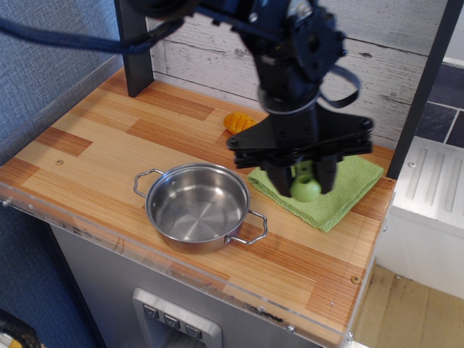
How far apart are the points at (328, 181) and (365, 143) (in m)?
0.042
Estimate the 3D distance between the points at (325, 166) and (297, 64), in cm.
9.8
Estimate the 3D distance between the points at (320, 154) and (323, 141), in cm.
1.7
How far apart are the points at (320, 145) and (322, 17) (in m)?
0.113
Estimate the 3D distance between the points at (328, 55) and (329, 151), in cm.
8.2
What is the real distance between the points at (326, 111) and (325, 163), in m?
0.038
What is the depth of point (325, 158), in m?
0.314
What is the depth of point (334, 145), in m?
0.314
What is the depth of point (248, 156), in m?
0.334
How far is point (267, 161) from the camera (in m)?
0.323
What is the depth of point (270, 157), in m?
0.324
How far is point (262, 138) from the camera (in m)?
0.317
